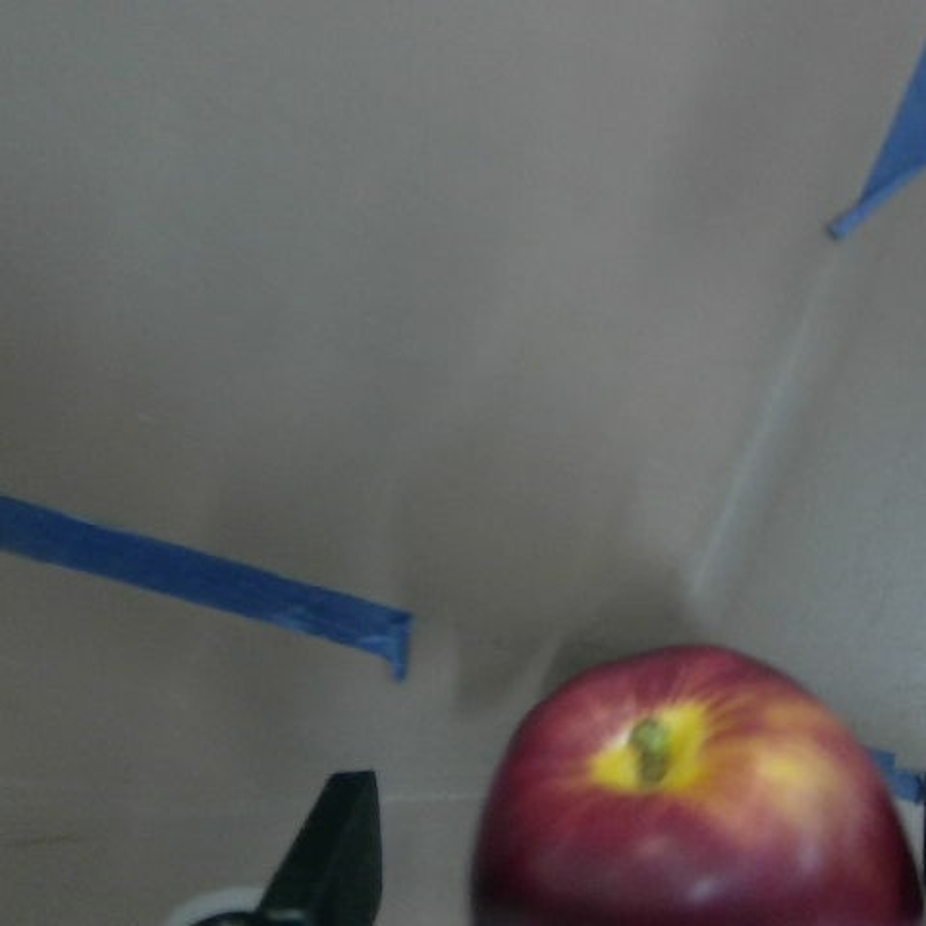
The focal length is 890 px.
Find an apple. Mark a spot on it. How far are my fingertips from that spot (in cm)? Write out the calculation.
Where the fingertips would meet: pixel (645, 787), depth ≈ 16.0 cm
Apple: pixel (680, 789), depth ≈ 13.2 cm
Forward = object depth − fingertip depth = 13.2 − 16.0 = -2.8 cm
Right of the fingertips ≈ 0.3 cm
Down from the fingertips ≈ -1.0 cm
Distance = √(forward² + right² + down²) = √((-2.8)² + 0.3² + (-1.0)²) = 3.0 cm
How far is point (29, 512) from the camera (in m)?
0.145
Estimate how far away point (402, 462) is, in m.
0.152
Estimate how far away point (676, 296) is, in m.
0.153
